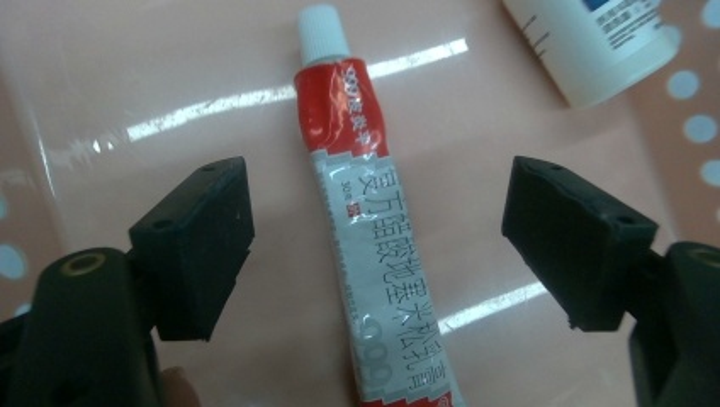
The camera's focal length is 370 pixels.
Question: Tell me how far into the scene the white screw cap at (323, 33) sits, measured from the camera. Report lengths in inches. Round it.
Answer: ~4 inches.

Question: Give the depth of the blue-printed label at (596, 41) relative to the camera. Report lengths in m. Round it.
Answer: ~0.11 meters.

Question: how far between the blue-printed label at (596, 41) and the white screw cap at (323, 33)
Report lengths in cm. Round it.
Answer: ~8 centimeters.

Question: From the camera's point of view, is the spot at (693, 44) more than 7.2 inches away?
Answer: No.

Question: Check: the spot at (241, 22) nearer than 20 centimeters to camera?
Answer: Yes.

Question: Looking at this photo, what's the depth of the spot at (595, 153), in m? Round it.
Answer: ~0.13 meters.

